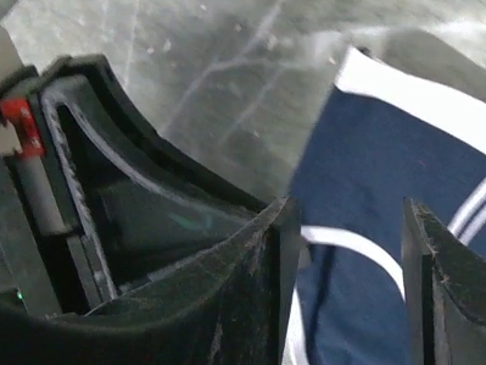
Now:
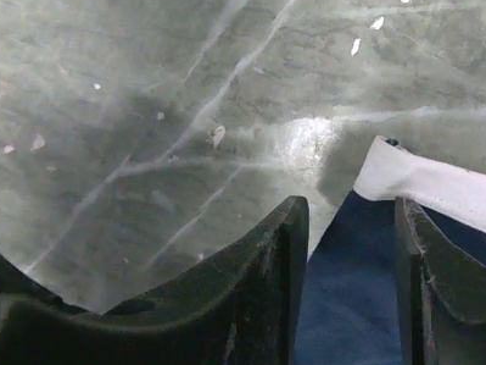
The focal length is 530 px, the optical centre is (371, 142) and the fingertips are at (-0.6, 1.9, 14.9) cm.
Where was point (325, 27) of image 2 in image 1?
out of view
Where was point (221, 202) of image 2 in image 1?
[270, 92]
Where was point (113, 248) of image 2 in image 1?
[204, 125]
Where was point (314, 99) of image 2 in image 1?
[331, 17]
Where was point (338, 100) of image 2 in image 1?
[346, 18]
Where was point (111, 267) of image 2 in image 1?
[202, 139]
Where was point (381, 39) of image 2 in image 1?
out of view
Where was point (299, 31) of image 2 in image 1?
out of view
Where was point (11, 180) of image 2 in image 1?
[151, 72]
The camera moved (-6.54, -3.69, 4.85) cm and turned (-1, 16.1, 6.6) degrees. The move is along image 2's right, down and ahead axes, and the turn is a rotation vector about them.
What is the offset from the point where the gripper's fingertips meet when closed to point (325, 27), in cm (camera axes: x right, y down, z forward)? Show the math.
Same point in image 1: out of view, so can't triangulate
Estimated depth ≈ 14.8 cm
Right of the camera = (x - centre x) * depth / focal length = (325 - 371) * 14.8 / 530 = -1.3 cm
Down from the camera = (y - centre y) * depth / focal length = (27 - 142) * 14.8 / 530 = -3.2 cm
Offset = (right, down, depth) - fingertips = (-1.3, -3.2, 14.8) - (-0.6, 1.9, 14.9) = (-0.7, -5.1, -0.1) cm
Between the fingers? no
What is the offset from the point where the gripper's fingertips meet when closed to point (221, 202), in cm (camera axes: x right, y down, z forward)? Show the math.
Same point in image 1: (270, 92)
Lens distortion: small
Corrected for the turn = (270, 92) rotated by (1, -16.1, -6.6) degrees = (96, 99)
Parallax in x = 96 - 221 = -125 px
Pixels from centre = 96 - 371 = -275 px
Depth = (focal length * move right - pixels from centre * move ahead) / parallax = (530 * (-6.54) - (-275) * 4.85) / (-125) = (-3466.2 - (-1333.75)) / (-125) = -2132.45 / (-125) = 17.1 cm
Right of the camera = (x - centre x) * depth / focal length = (221 - 371) * 17.1 / 530 = -4.8 cm
Down from the camera = (y - centre y) * depth / focal length = (202 - 142) * 17.1 / 530 = 1.9 cm
Offset = (right, down, depth) - fingertips = (-4.8, 1.9, 17.1) - (-0.6, 1.9, 14.9) = (-4.2, 0.0, 2.2) cm
Between the fingers? maybe
